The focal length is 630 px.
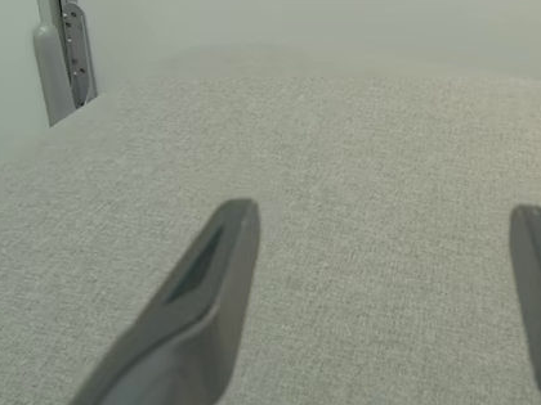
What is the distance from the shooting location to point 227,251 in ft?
0.313

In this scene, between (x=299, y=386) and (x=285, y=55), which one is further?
(x=285, y=55)

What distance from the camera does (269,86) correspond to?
48.8cm

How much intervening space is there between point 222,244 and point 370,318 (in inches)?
7.60

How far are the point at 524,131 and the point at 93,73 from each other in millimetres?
855

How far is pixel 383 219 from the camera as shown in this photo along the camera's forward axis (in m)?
0.331

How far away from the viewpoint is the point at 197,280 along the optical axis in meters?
0.092

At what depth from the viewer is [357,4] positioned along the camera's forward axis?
0.892 metres

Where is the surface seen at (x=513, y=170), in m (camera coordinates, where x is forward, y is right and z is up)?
(0.367, 0.147, 0.020)

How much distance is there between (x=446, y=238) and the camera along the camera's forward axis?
0.317 meters

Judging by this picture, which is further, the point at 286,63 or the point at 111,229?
the point at 286,63

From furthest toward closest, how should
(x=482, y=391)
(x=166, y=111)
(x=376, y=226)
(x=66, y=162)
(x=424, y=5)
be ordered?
(x=424, y=5) > (x=166, y=111) > (x=66, y=162) > (x=376, y=226) > (x=482, y=391)

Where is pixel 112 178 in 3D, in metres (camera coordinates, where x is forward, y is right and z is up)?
(0.380, -0.089, 0.015)

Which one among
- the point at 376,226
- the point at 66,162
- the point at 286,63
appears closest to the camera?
the point at 376,226

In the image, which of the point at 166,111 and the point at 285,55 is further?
the point at 285,55

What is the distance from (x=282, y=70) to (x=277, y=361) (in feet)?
1.019

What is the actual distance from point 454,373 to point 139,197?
0.196 metres

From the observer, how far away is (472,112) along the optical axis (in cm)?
43.9

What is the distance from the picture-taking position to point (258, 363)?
0.263 m

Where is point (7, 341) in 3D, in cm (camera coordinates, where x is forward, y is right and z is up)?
(28.1, -10.9, -5.8)

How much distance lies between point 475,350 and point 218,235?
0.642 ft

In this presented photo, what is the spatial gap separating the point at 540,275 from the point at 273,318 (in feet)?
0.654

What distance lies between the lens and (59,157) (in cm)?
41.4
